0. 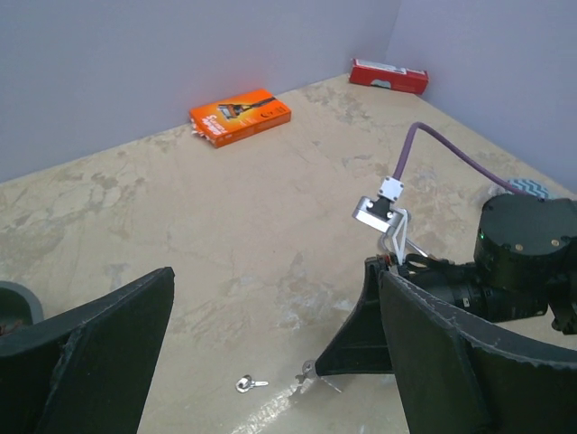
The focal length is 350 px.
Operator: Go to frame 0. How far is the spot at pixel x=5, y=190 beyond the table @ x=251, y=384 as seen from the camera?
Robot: The spot at pixel x=5, y=190 is farther by 14.2 cm.
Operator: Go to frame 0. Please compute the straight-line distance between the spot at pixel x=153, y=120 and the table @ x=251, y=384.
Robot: About 48.9 cm.
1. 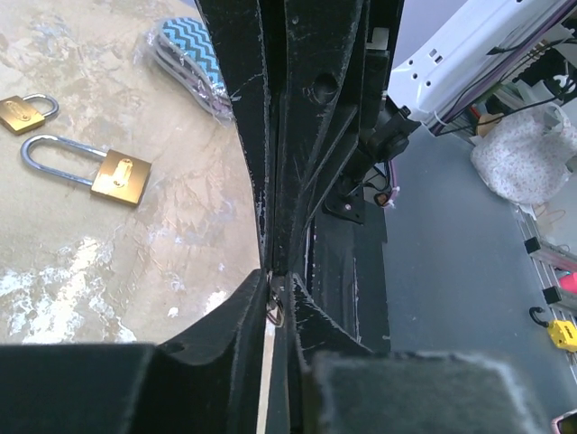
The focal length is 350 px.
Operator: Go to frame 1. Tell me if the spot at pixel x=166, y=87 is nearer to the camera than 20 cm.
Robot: No
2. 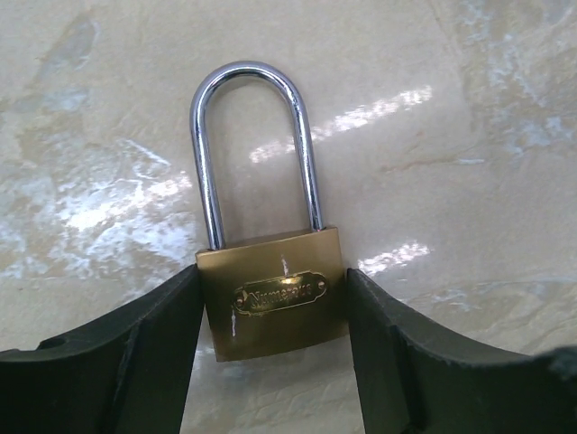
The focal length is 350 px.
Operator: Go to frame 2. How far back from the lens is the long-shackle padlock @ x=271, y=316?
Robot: 13.9 cm.
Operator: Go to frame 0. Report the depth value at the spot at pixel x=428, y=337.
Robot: Around 9.5 cm.
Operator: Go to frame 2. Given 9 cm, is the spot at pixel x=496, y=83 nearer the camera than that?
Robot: No
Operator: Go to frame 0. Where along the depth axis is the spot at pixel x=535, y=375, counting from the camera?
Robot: I'd estimate 5.4 cm.
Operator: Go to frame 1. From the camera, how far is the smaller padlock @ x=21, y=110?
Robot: That's 34.9 cm.
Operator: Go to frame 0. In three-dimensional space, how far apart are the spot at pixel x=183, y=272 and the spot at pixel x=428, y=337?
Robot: 42.1 cm or so.
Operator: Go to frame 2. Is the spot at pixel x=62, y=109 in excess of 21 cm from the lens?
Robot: No
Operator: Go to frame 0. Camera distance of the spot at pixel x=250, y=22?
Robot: The depth is 63.8 cm.
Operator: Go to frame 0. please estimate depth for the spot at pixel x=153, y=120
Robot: 64.0 cm or so.
